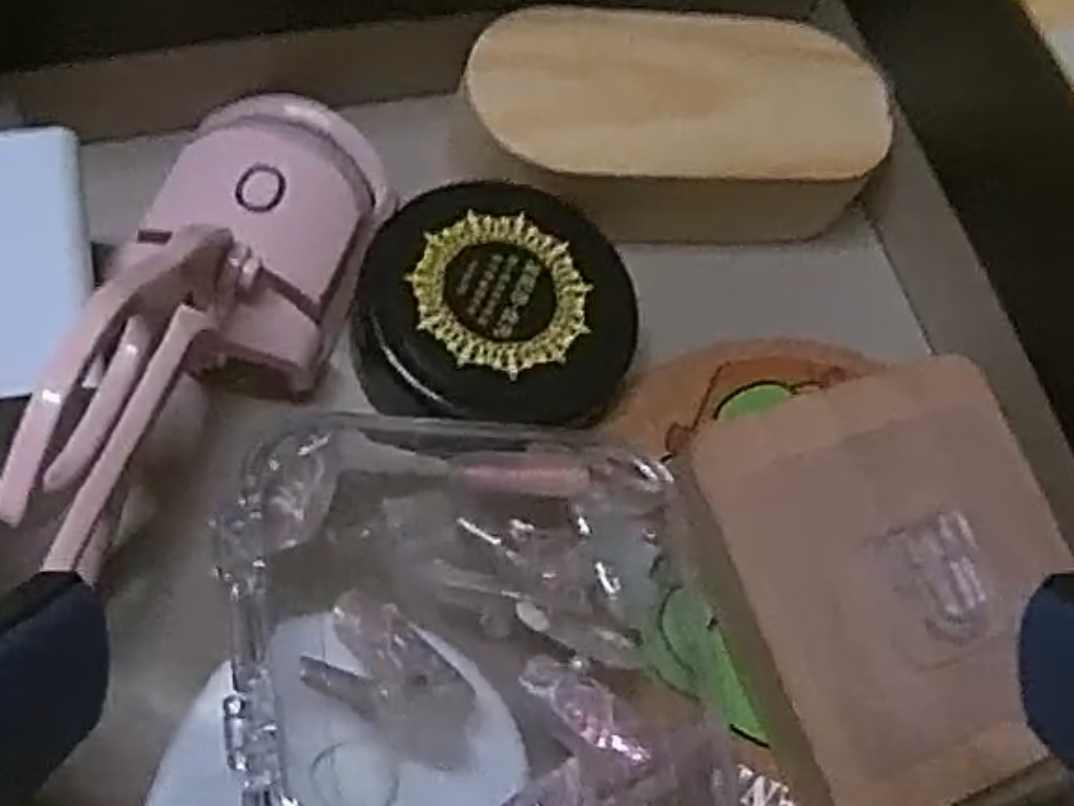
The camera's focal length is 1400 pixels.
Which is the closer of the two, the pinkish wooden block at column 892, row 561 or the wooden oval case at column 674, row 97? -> The closer one is the pinkish wooden block.
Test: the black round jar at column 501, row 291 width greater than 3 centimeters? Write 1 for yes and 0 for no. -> 1
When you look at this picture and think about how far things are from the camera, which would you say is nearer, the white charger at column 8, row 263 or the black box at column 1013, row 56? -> The white charger is closer to the camera.
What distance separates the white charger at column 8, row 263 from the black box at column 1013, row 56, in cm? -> Looks like 18 centimeters.
